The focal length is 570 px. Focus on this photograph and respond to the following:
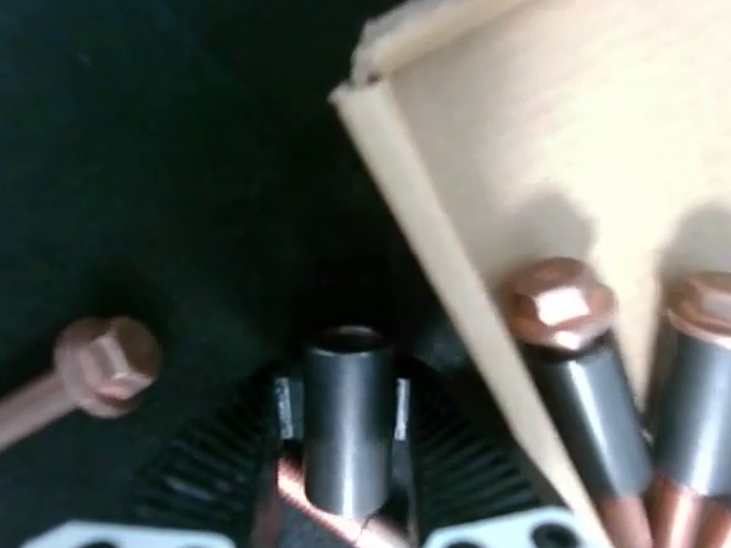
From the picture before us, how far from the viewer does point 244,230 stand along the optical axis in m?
0.133

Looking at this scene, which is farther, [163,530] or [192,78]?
[192,78]

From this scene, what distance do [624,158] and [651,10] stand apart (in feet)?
0.098

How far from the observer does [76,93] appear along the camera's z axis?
122mm

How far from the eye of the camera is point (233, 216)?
0.432 ft

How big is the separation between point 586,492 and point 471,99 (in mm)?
92

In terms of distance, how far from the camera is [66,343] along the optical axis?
12.6 cm

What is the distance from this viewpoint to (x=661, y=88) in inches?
4.76

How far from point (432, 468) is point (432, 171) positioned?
2.52 inches

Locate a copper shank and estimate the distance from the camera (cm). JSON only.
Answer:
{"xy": [378, 546], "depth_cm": 15.5}

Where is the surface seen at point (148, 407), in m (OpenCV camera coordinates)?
(-0.054, 0.033, 0.146)

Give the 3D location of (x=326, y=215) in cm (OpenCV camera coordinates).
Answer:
(-0.9, -1.3, 13.2)

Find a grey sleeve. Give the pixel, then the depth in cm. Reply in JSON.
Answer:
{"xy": [348, 429], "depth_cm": 11.4}

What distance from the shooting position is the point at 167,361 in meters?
0.142

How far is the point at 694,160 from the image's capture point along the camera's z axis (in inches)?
4.97

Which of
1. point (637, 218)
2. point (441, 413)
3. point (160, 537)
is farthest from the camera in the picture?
point (637, 218)

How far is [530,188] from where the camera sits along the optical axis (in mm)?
128

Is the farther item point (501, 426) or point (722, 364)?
point (501, 426)

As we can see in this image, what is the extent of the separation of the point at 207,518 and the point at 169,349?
6.5cm
